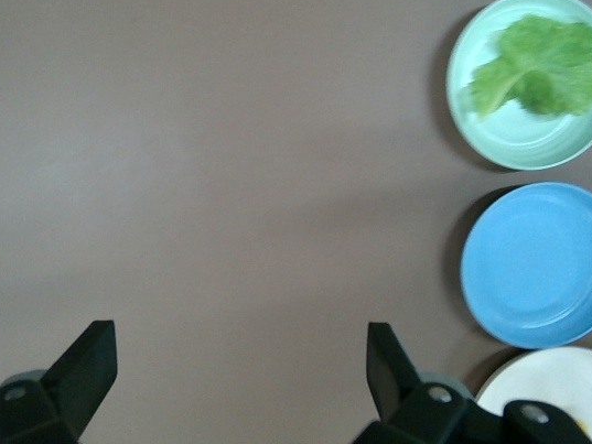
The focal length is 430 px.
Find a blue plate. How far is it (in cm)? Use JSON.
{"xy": [540, 263], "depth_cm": 50.7}
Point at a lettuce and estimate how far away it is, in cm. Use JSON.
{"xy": [542, 65], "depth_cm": 46.8}
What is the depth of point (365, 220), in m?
0.507
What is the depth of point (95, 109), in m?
0.482
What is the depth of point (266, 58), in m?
0.485
